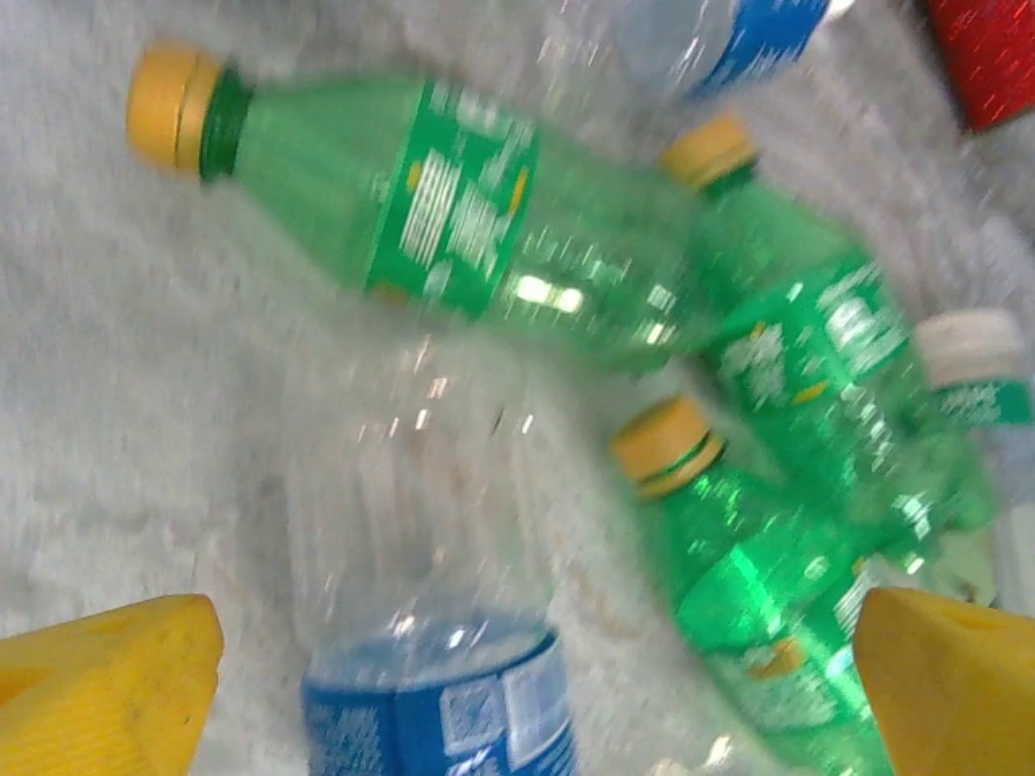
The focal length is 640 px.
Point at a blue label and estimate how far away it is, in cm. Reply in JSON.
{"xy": [439, 712], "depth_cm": 12.6}
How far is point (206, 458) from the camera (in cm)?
17.5
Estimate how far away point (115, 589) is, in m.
0.163
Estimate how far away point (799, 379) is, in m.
0.196
